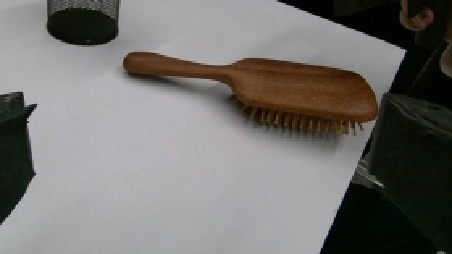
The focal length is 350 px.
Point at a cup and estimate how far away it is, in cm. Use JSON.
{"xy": [76, 7], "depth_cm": 36.2}
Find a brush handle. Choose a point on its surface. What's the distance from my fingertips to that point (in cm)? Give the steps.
Where the fingertips would meet: at (208, 111), depth ≈ 11.2 cm
Brush handle: at (147, 63), depth ≈ 34.6 cm
Ahead = object depth - fingertip depth = 34.6 - 11.2 = 23.4 cm
Right of the fingertips ≈ -3.9 cm
Down from the fingertips ≈ -4.3 cm
Straight-line distance = √(ahead² + right² + down²) = √(23.4² + (-3.9)² + (-4.3)²) = 24.1 cm
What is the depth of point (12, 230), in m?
0.208
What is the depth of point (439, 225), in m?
0.072
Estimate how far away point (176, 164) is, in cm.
27.6
